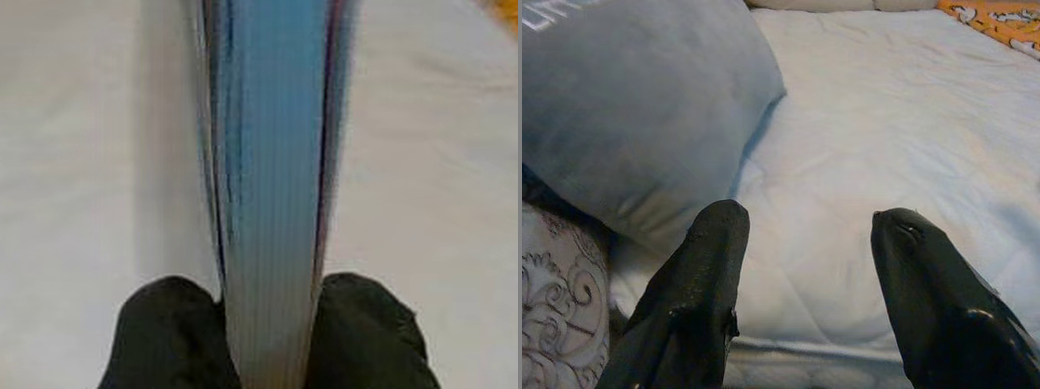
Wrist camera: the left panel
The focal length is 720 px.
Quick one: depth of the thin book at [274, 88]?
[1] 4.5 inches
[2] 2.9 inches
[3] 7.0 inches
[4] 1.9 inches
2
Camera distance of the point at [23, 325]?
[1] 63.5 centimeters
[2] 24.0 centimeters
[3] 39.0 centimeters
3
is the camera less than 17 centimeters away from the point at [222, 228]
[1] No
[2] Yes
2
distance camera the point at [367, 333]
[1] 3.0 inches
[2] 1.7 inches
1
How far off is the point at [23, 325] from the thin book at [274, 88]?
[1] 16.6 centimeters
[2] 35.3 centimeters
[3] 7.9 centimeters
2
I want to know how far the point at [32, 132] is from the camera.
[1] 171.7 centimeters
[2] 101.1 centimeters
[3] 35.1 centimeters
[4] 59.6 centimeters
4
